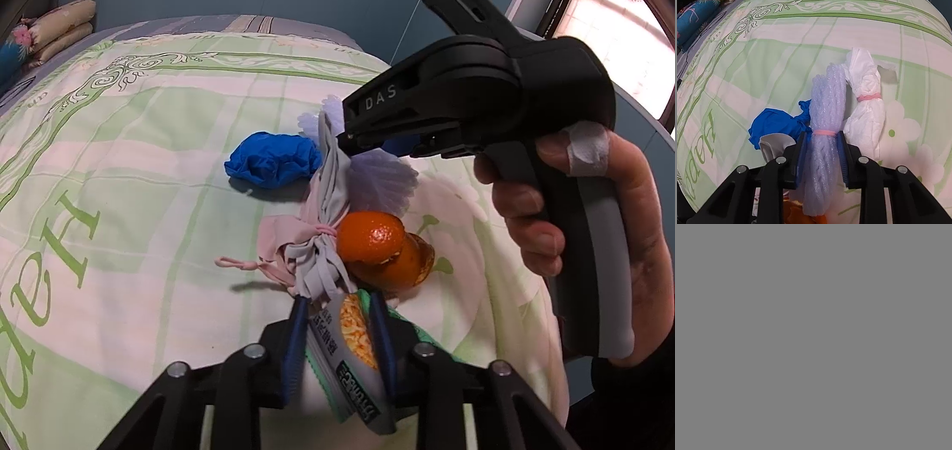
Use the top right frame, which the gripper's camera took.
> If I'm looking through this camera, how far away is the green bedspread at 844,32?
About 19.8 centimetres.
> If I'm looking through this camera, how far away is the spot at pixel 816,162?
About 10.2 centimetres.
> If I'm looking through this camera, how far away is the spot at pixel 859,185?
About 6.4 centimetres.
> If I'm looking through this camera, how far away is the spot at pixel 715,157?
About 18.2 centimetres.
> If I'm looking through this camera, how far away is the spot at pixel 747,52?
About 25.7 centimetres.
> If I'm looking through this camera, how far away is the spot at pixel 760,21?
About 30.2 centimetres.
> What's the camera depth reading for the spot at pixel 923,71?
About 13.0 centimetres.
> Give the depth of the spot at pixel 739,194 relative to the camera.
About 4.8 centimetres.
